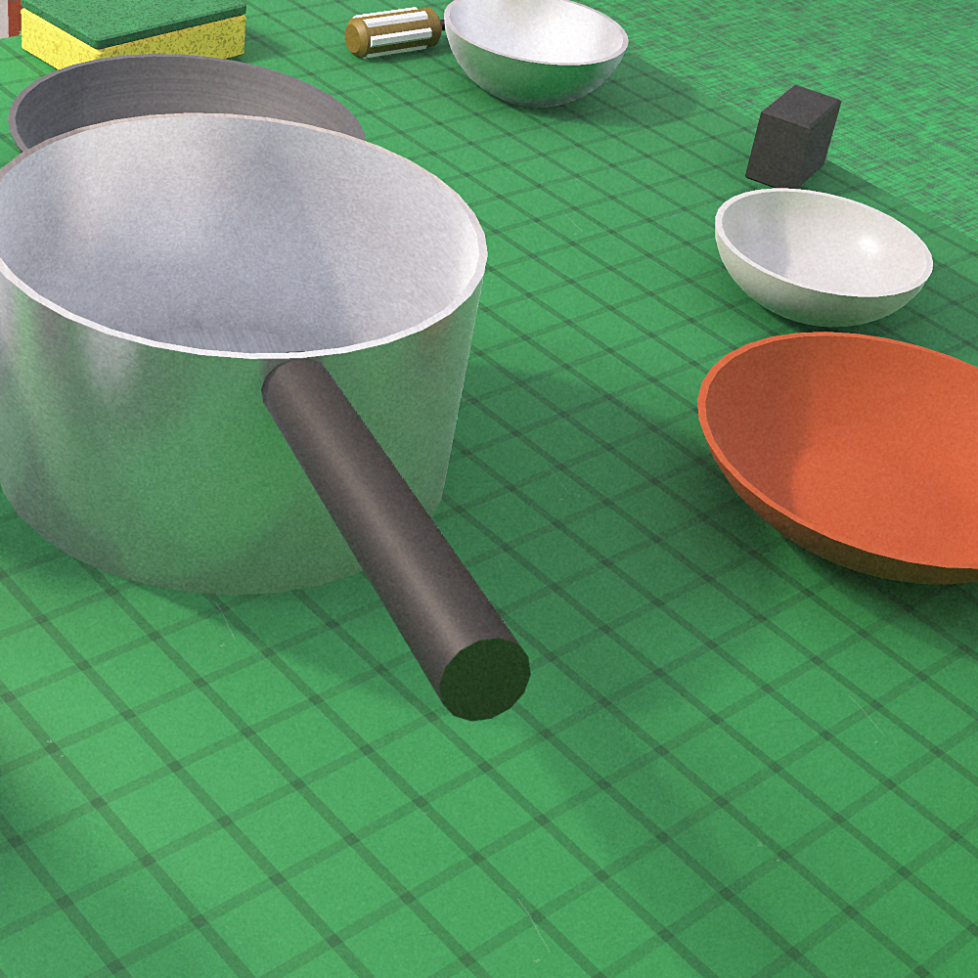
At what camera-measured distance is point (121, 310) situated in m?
0.673

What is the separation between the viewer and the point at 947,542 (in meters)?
0.646

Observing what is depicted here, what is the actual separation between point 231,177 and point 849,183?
1.247 feet

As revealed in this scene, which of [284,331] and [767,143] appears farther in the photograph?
[767,143]

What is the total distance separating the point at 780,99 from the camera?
882 mm

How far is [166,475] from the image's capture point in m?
0.541

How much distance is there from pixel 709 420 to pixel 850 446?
8.0 centimetres

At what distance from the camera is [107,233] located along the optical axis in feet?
2.131

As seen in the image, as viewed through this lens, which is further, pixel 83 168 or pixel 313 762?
pixel 83 168

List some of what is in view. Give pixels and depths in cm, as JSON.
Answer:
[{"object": "block", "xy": [792, 138], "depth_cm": 86.6}, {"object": "sponge", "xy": [131, 28], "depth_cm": 86.1}]

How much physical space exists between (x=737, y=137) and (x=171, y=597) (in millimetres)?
491

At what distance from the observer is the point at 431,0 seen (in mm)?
1031

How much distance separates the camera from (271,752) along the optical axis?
51.7 centimetres

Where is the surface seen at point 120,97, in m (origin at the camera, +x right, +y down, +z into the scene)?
(-0.171, -0.182, 0.796)

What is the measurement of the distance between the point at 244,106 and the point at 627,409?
252mm

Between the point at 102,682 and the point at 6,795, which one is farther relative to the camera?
the point at 102,682

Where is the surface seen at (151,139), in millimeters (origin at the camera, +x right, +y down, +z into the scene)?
(-126, -130, 639)

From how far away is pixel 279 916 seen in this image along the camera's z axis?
468 mm
